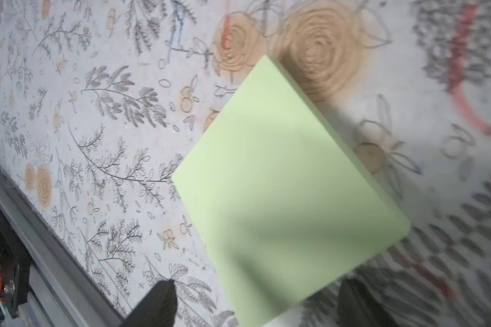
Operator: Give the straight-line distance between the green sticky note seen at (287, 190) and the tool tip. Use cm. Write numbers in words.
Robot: four centimetres
